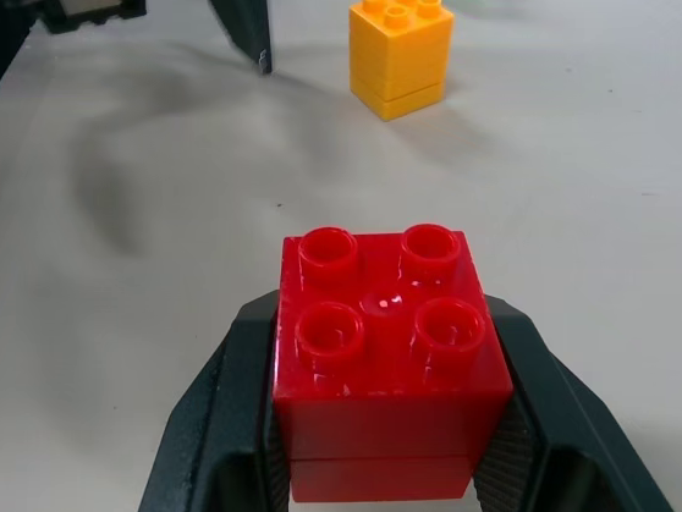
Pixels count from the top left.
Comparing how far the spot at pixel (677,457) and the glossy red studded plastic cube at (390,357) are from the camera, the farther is the spot at pixel (677,457).
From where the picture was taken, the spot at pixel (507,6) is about 25.9 centimeters away.
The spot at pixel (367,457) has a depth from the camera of 7.2 centimeters.
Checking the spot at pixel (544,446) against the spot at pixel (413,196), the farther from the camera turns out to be the spot at pixel (413,196).
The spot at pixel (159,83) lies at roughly 21.4 centimeters from the camera.
